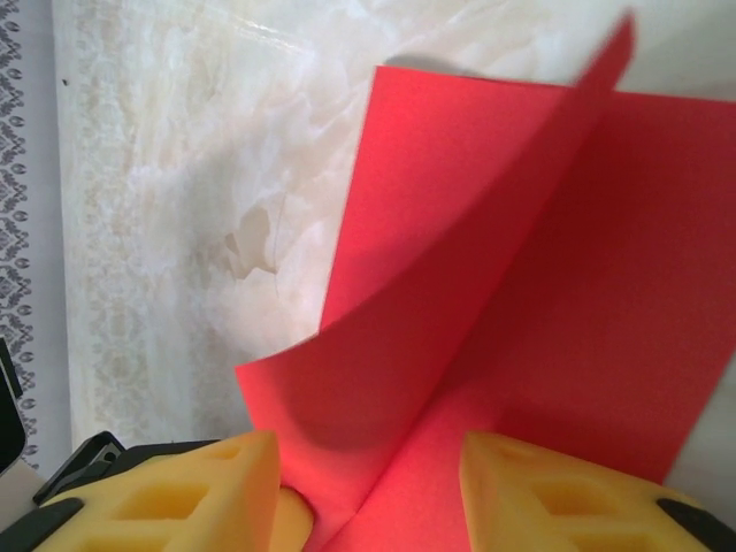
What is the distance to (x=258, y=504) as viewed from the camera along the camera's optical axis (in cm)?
7.9

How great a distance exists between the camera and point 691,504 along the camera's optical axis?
6.2 centimetres

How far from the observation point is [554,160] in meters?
0.084

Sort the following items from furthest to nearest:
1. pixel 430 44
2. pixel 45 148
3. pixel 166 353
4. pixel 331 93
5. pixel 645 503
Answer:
1. pixel 45 148
2. pixel 166 353
3. pixel 331 93
4. pixel 430 44
5. pixel 645 503

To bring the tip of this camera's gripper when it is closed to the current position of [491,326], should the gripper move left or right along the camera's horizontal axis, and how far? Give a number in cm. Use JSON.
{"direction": "right", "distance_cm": 2.5}

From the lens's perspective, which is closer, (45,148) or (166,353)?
(166,353)

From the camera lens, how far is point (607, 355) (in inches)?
3.09

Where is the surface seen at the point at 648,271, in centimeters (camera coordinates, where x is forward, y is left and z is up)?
(7.3, -4.6, 0.1)

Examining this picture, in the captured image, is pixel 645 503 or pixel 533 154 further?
pixel 533 154

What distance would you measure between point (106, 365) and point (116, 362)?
0.132ft

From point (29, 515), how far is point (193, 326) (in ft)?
0.566

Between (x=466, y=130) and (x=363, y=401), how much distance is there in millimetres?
71

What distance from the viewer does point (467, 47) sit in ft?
0.324

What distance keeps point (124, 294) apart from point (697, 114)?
1.151 ft

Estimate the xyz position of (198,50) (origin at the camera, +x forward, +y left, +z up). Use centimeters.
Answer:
(21.2, 8.1, 10.9)

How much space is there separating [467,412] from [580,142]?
60 millimetres

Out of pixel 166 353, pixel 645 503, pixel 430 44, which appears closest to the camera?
pixel 645 503

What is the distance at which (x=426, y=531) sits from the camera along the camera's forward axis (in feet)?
0.368

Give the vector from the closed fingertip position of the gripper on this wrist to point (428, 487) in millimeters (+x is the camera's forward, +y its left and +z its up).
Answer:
(18, -14, -16)

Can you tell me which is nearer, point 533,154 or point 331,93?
point 533,154

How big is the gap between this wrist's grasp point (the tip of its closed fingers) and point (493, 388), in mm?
29

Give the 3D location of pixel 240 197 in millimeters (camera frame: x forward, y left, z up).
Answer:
(184, 52, 34)

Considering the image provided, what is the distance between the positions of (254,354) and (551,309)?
125 millimetres

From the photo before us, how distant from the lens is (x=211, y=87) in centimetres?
20.2

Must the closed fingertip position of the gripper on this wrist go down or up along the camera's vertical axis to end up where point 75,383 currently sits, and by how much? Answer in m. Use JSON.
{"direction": "down", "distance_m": 0.085}

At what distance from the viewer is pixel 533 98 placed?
87mm

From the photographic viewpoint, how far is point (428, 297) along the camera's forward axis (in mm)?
106
